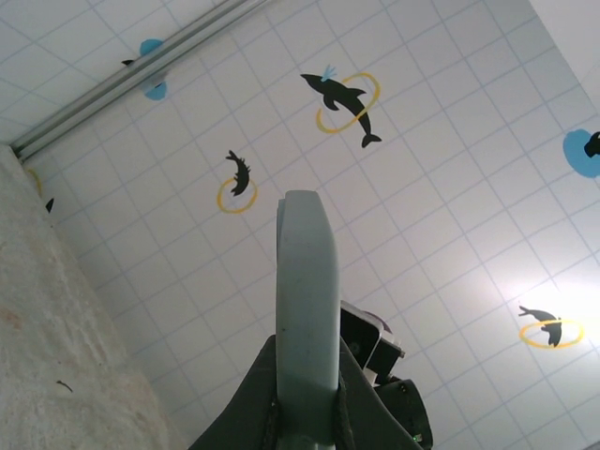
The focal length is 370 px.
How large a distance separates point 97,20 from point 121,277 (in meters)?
0.44

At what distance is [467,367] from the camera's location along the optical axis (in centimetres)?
68.3

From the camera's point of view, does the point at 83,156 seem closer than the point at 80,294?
No

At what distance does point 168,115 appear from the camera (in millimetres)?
698

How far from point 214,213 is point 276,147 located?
0.17 meters

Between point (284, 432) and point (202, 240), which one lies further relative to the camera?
point (202, 240)

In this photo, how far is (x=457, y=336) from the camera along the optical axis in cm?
68.3

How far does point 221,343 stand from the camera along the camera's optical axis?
27.57 inches

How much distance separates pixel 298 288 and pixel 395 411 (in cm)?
29.3

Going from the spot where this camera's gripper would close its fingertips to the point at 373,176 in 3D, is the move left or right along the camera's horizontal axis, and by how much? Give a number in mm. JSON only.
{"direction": "right", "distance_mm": 137}

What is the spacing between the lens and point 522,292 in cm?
67.6

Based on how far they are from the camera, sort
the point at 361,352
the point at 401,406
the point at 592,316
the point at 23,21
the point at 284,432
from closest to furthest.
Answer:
the point at 284,432, the point at 361,352, the point at 401,406, the point at 23,21, the point at 592,316

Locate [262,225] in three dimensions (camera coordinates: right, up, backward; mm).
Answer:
(-68, 3, -694)

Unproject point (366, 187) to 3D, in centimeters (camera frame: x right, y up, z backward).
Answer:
(12.5, 7.4, -68.5)

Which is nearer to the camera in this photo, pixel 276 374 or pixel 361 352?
pixel 276 374

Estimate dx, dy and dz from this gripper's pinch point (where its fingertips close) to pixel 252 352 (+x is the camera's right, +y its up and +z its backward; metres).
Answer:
(-0.090, -0.207, -0.607)

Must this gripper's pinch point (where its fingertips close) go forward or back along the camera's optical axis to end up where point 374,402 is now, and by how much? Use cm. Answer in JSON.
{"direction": "back", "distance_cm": 3.4}

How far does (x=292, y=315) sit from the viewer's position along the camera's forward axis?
6.7 centimetres

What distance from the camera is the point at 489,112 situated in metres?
0.67

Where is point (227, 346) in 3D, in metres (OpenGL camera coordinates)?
(-0.137, -0.228, -0.700)

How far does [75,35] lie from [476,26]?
2.230 feet

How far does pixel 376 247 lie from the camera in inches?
27.01

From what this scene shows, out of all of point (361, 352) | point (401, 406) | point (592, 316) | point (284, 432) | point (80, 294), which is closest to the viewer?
point (284, 432)

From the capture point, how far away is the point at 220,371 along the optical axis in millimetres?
701

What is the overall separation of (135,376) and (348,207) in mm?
470

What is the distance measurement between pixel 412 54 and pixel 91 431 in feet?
2.57

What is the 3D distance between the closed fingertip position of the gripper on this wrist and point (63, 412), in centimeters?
50.3
